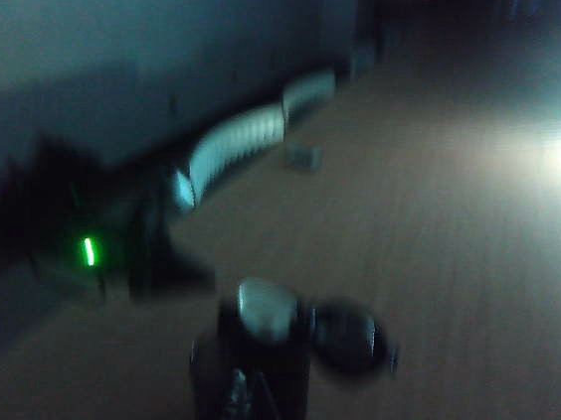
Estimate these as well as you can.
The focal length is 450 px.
depth at the thermos at (264, 316): 1.0 feet
the spot at pixel (327, 92) camera range: 5.5 feet
real distance the thermos at (264, 316) to the spot at pixel (99, 19): 8.6 feet
closer to camera (the spot at pixel (99, 19) vs the spot at pixel (548, 144)): The spot at pixel (548, 144)
